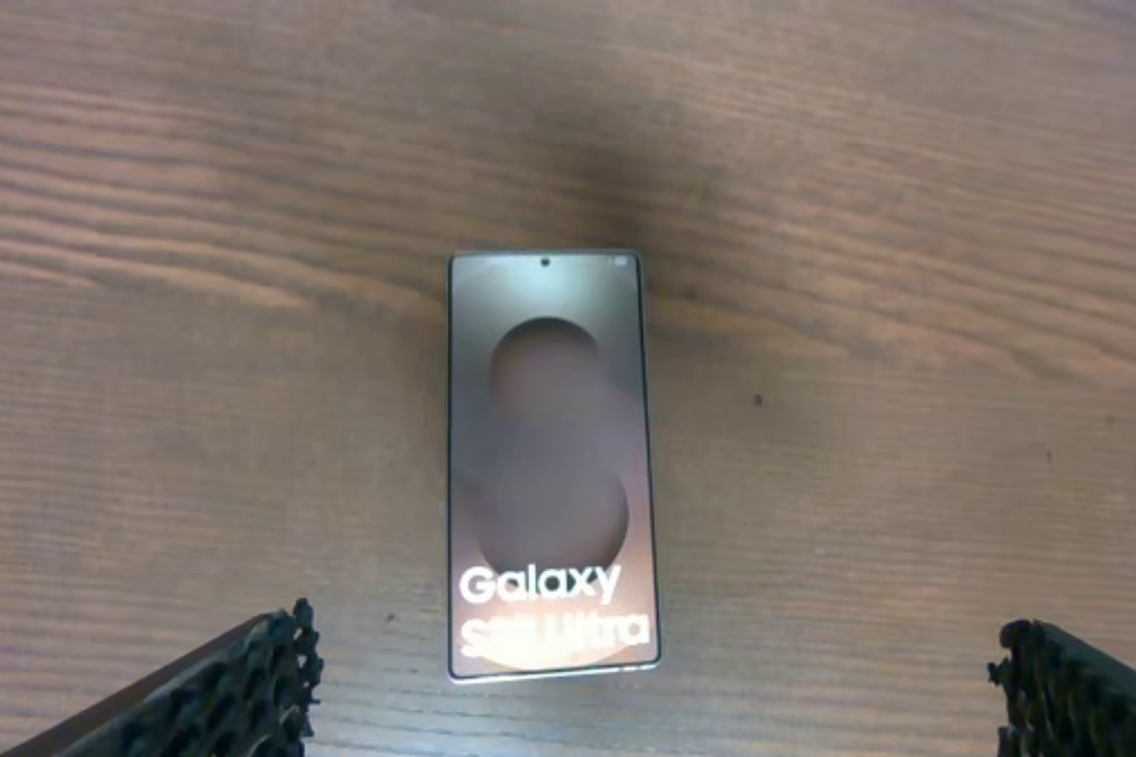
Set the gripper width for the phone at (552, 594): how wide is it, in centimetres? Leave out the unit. 7.5
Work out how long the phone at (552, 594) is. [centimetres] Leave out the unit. 16.2
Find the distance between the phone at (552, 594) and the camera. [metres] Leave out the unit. 0.265
